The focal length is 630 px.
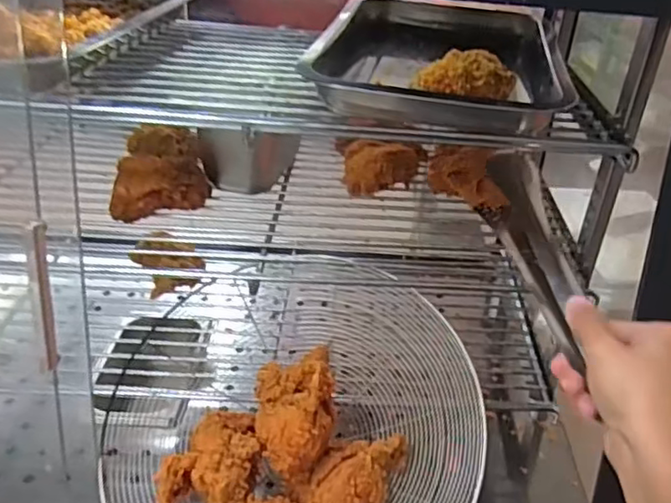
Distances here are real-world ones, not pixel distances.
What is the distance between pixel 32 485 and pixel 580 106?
58.5 cm

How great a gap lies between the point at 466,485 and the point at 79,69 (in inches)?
17.32

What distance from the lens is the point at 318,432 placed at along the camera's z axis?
473 millimetres

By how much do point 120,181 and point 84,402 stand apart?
0.227 meters

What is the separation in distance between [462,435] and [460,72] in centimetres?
28.7

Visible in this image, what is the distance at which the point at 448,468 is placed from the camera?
1.546 feet

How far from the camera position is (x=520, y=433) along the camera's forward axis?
2.257ft

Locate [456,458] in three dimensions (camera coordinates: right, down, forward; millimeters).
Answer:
(92, 157, 471)

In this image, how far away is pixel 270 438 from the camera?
0.470 meters

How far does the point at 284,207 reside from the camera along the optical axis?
24.22 inches

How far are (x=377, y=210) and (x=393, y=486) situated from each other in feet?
0.835

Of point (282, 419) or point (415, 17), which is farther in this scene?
point (415, 17)

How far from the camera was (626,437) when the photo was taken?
319mm

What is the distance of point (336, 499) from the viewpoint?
1.545 ft

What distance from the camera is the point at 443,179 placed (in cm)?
56.3

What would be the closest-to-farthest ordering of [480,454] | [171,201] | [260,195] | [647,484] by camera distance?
[647,484] → [480,454] → [171,201] → [260,195]

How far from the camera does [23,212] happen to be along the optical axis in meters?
0.671

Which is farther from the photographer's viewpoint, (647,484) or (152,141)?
(152,141)

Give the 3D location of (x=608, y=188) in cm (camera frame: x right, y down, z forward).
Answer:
(22.8, -5.2, 50.4)

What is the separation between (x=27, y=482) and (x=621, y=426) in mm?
506

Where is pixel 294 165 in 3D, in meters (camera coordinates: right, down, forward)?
(-0.044, -0.096, 0.702)

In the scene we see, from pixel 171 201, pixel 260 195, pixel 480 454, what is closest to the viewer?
pixel 480 454

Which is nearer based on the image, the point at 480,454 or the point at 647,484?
the point at 647,484
